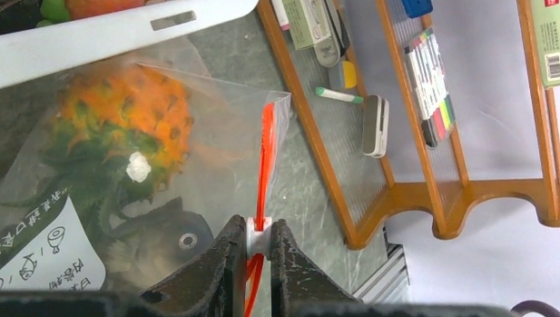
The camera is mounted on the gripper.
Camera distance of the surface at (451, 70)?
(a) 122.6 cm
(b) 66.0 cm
b
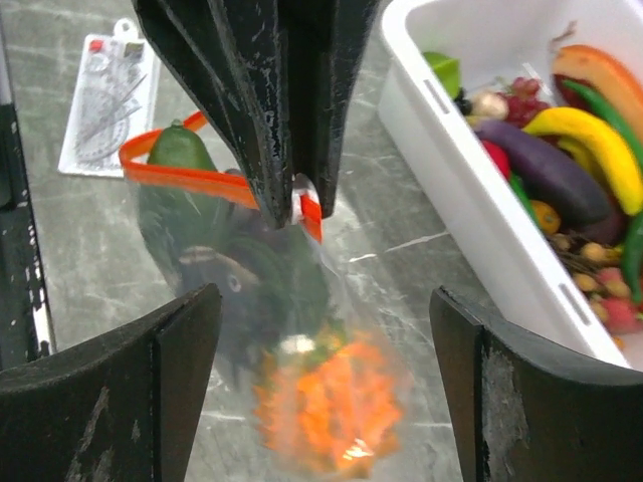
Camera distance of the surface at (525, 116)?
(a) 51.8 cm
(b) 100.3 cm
a
